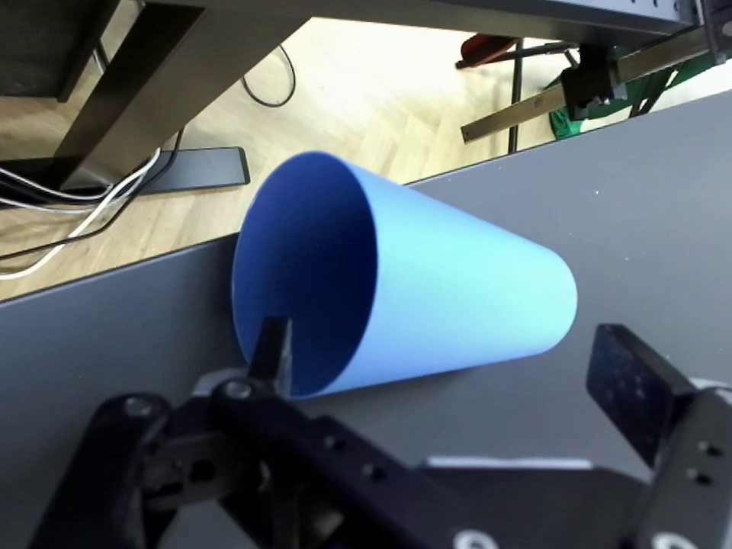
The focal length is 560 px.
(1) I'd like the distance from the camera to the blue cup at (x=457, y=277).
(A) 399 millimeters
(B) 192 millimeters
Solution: (B) 192 millimeters
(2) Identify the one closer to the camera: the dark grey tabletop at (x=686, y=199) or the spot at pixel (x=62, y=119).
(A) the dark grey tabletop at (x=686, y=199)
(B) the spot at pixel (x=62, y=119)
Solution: (A) the dark grey tabletop at (x=686, y=199)
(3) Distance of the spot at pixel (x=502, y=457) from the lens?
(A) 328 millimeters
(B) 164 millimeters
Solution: (A) 328 millimeters
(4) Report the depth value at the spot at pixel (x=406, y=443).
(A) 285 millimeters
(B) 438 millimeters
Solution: (A) 285 millimeters
